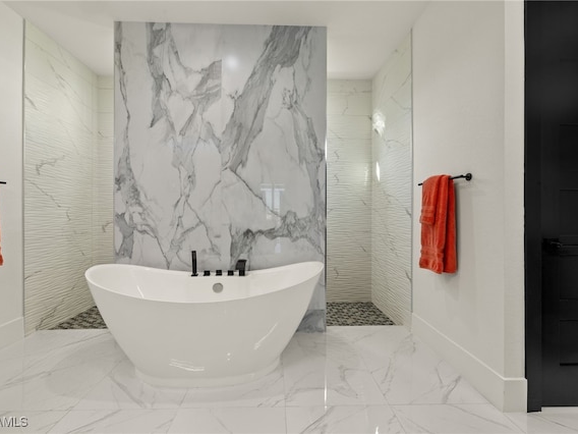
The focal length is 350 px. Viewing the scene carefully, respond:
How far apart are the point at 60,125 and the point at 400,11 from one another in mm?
3090

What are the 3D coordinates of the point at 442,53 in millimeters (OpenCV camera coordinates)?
(1043, -1113, 2371)

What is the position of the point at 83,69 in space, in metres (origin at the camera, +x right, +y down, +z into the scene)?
(-2.12, -1.52, 3.53)

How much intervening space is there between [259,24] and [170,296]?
2260 mm

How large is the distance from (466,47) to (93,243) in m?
3.81

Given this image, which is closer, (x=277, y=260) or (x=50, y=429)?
(x=50, y=429)

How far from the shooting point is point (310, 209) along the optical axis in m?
2.85

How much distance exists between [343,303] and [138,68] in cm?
304

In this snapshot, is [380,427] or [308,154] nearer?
[380,427]

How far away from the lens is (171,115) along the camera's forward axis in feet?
9.08

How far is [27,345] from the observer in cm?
250

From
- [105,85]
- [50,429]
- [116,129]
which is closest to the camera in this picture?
[50,429]

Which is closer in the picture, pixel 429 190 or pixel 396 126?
pixel 429 190

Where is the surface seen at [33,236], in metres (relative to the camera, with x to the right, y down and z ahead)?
(-2.09, 0.16, 2.78)

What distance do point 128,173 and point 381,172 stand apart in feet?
7.94

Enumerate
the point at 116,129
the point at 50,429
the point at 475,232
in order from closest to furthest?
1. the point at 50,429
2. the point at 475,232
3. the point at 116,129

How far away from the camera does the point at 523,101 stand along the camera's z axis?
1.74 meters

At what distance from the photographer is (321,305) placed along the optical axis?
2851mm

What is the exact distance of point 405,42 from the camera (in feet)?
10.0

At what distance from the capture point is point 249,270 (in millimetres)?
2803

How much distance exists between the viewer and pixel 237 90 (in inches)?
110

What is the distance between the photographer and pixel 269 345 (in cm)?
198

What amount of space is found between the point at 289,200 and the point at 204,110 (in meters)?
1.00
